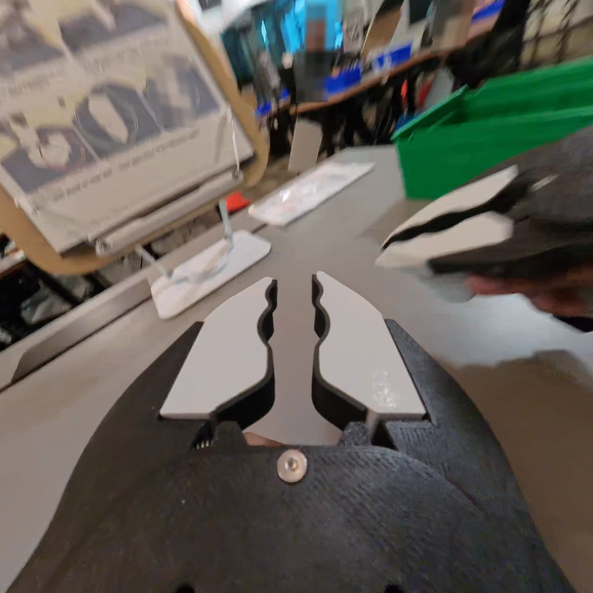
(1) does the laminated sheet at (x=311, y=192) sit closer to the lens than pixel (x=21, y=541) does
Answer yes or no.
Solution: No
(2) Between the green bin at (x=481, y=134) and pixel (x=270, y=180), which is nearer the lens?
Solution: The closer one is the green bin at (x=481, y=134).
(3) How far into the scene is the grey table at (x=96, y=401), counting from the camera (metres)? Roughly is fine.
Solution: Looks like 0.31 metres.
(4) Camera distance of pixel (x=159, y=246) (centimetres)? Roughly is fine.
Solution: Looks like 308 centimetres.
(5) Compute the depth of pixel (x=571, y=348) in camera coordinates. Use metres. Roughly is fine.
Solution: 0.19 metres.
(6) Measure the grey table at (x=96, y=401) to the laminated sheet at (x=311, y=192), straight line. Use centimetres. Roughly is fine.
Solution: I'd say 57 centimetres.
